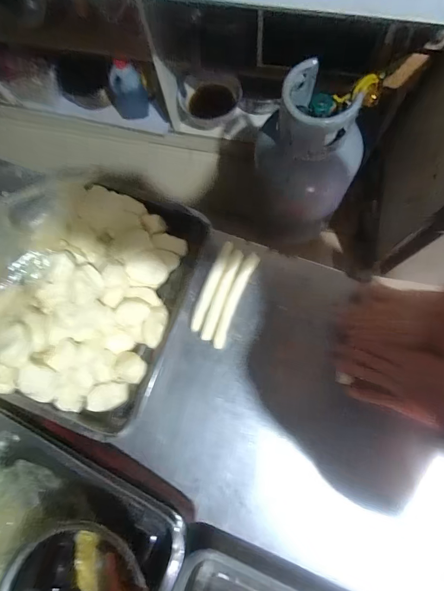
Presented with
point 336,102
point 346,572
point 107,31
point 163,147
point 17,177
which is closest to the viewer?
point 346,572

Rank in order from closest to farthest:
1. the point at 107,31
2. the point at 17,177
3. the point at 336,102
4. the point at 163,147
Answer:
the point at 17,177, the point at 336,102, the point at 107,31, the point at 163,147

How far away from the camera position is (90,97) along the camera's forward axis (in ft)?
4.36

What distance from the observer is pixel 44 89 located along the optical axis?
4.384ft

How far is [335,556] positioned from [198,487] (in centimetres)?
22.1

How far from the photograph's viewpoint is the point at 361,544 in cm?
50.2

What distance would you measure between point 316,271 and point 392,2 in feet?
2.19

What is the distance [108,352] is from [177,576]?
1.001 ft

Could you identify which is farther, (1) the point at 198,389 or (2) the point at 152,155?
(2) the point at 152,155

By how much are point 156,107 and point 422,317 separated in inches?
50.98

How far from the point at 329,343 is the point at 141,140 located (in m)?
1.35

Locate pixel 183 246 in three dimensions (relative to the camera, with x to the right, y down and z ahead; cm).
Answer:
(-6.6, -8.4, 55.3)

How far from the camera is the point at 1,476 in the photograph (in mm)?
485

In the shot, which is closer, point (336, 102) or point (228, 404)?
point (228, 404)

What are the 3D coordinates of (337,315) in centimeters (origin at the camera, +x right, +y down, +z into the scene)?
(18.5, 3.2, 51.6)

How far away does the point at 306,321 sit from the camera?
0.52 m

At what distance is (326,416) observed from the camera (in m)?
0.48

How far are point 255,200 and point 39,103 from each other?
1017 millimetres

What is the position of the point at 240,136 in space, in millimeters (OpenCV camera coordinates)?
(77, -653, 1334)

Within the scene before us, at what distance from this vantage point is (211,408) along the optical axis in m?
0.51

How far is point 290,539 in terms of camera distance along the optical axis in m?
0.47

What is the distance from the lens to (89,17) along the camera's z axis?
3.311ft

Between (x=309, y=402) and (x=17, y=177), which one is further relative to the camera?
(x=17, y=177)
